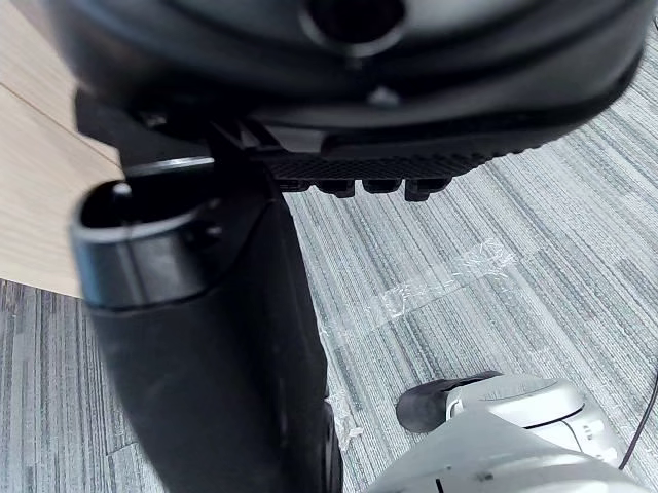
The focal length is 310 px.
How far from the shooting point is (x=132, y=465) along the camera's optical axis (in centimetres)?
63.9

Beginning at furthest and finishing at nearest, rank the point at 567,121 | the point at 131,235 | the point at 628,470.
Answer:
the point at 628,470, the point at 567,121, the point at 131,235

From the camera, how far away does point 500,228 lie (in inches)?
25.07

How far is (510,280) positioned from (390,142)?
24.88 inches

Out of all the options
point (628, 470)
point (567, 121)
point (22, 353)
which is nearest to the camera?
point (567, 121)

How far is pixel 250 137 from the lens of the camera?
5.2cm

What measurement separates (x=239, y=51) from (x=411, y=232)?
0.664 m

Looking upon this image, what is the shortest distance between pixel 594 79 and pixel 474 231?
0.634 metres

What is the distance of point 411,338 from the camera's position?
1.999 ft

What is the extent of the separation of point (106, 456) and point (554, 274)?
3.224 ft

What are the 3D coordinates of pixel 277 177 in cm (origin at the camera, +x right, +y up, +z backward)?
(-1.4, 1.7, -7.2)

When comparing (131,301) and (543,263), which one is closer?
(131,301)

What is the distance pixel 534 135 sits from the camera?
0.066m

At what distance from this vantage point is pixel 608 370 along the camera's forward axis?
520 millimetres

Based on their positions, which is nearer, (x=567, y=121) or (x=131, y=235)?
(x=131, y=235)

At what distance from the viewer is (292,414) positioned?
0.180ft

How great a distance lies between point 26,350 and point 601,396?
1.281 m

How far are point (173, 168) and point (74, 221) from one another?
0.56 inches

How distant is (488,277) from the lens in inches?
24.05

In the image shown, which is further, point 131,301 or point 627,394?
point 627,394

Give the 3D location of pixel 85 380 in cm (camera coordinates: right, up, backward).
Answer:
(-59.1, -30.2, -73.1)

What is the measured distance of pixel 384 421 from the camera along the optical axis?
22.69 inches

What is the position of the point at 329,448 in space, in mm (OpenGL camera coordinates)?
(-2, -50, -80)
